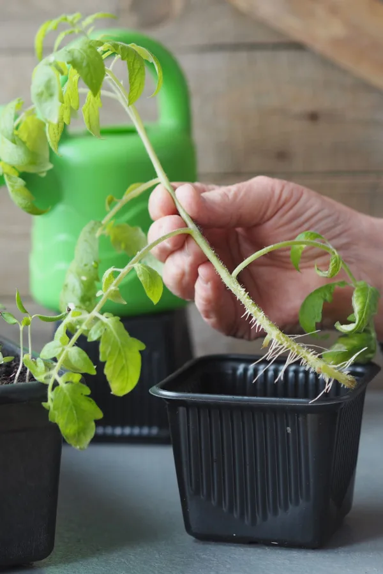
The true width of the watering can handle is 2.7 cm.
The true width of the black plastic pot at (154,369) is 10.7 cm.
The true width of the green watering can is 14.0 cm.
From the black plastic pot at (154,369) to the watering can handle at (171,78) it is 22.0 cm.
